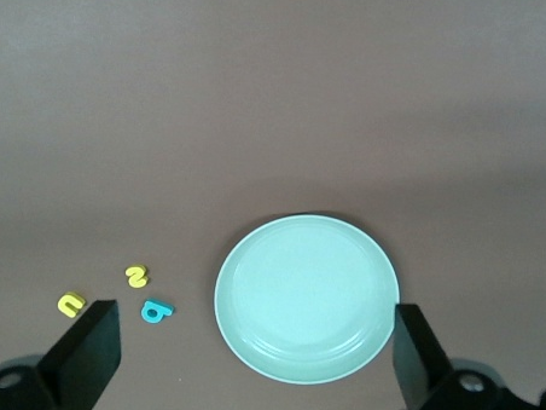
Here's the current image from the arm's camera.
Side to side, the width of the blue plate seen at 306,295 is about 19.6 cm.
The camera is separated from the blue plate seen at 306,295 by 51.9 cm.
